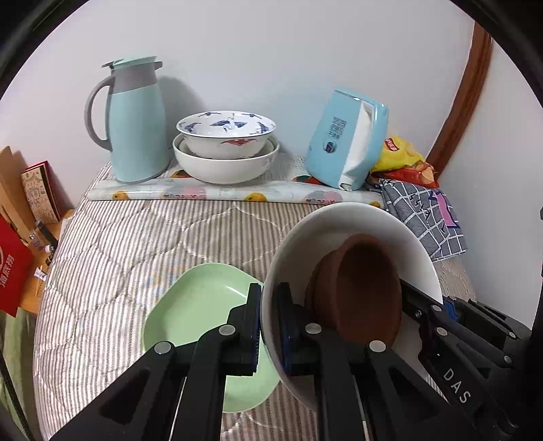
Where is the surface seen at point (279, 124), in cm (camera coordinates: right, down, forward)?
(2.7, -26.2, 44.1)

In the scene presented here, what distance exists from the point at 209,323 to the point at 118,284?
0.464 feet

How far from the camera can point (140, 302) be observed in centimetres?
21.8

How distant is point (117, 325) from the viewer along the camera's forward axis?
189mm

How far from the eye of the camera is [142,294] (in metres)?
0.224

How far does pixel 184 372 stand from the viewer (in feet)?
0.206

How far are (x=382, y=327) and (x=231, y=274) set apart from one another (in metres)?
0.165

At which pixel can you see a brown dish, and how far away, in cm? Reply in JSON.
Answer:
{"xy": [362, 287], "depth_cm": 12.3}

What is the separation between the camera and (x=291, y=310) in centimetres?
8.8

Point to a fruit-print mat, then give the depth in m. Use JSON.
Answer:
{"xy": [230, 195], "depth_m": 0.337}

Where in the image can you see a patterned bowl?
[225,135]

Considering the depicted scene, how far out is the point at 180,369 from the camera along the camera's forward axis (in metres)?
0.062

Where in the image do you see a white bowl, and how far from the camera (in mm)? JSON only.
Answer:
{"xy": [223, 168], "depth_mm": 295}

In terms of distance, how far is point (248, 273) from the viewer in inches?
10.71

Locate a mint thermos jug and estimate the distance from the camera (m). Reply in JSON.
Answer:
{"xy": [135, 118], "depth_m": 0.255}

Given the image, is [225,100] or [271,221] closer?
[271,221]

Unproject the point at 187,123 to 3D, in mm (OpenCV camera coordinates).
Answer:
(-154, -216, 338)

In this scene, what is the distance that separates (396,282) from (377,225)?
40 millimetres

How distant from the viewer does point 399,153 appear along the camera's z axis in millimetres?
421

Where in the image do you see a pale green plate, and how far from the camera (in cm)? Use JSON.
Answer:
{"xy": [200, 305], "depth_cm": 21.5}

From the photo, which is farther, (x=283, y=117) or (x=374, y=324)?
(x=283, y=117)

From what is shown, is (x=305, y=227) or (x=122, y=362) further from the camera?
(x=122, y=362)

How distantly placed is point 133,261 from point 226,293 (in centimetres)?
14.6
